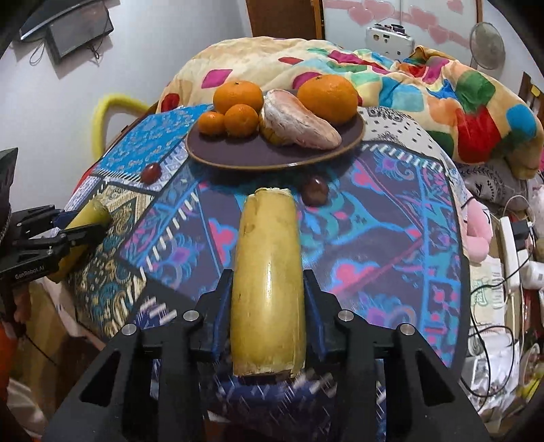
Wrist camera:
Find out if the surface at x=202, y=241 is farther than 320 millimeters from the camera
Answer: No.
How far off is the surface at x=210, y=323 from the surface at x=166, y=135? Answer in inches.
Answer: Approx. 11.6 inches.
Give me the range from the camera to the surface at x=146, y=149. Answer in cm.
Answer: Approx. 25.9 centimeters.
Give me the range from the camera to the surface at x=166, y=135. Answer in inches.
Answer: Approx. 10.7 inches.
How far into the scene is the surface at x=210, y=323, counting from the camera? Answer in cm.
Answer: Approx. 7.5 centimeters.
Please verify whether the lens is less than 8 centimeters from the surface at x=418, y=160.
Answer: No.
